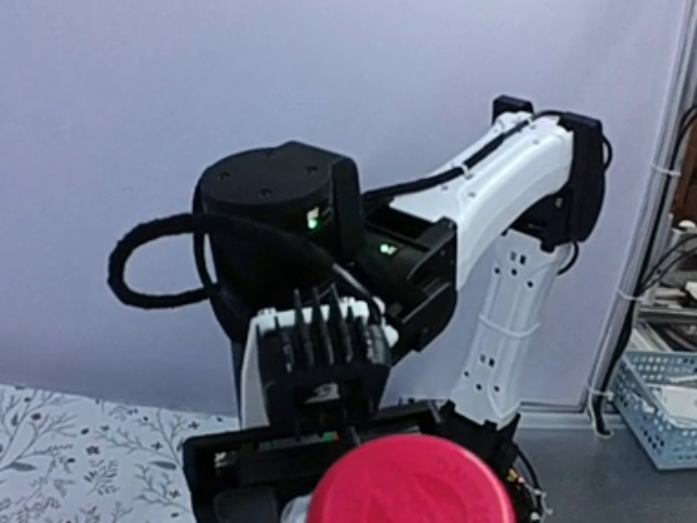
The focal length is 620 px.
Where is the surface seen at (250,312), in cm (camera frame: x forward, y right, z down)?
(25.6, -4.1, 2.1)

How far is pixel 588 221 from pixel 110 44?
56.3 cm

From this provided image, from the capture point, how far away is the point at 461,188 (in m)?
0.388

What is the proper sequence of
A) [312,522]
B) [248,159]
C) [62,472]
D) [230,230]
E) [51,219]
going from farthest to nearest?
[51,219], [62,472], [248,159], [230,230], [312,522]

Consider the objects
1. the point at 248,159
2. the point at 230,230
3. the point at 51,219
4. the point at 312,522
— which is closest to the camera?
the point at 312,522

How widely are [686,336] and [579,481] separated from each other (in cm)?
65.4

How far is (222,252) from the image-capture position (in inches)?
9.73

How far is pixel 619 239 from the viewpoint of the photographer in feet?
2.571

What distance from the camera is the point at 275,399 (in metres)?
0.177

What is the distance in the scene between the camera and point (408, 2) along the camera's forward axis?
66.7 centimetres

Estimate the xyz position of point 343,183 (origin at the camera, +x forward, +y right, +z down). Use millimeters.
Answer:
(271, -2, -34)

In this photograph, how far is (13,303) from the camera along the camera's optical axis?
2.593 ft

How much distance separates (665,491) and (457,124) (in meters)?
0.551

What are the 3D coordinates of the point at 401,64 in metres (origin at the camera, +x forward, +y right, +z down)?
(0.693, 0.060, -0.227)

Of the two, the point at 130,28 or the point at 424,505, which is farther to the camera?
the point at 130,28

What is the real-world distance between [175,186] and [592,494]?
25.44 inches

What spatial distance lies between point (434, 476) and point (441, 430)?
150mm

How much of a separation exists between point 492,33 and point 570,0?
4.24 inches

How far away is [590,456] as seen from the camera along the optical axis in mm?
777

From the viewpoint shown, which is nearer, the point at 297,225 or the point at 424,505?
the point at 424,505

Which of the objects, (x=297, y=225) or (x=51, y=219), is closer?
(x=297, y=225)

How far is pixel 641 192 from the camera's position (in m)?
0.758

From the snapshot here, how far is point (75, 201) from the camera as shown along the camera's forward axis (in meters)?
0.741
